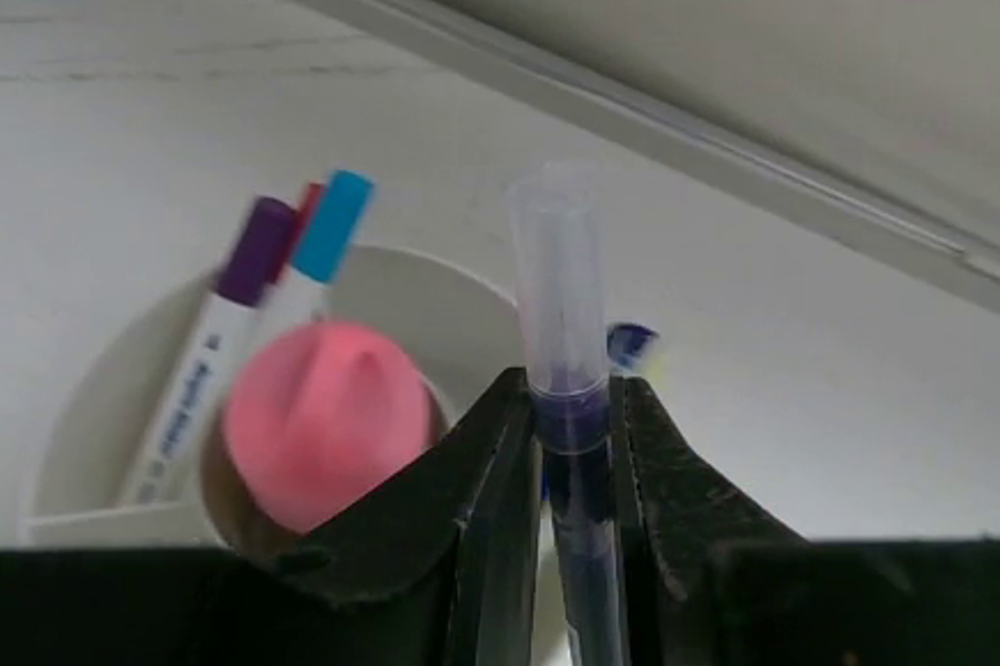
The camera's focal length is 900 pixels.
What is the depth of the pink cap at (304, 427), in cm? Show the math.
Physical span ≈ 4.1 cm
Edge pixels: (240, 472), (407, 357)
Span in pixels = √((407 - 240)² + (472 - 357)²) = 203 px
Distance from the camera = focal length × physical span / span in pixels = 900 × 4.1 / 203 = 18.2 cm
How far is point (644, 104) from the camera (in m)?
0.451
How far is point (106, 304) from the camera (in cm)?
33.9
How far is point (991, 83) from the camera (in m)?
0.363
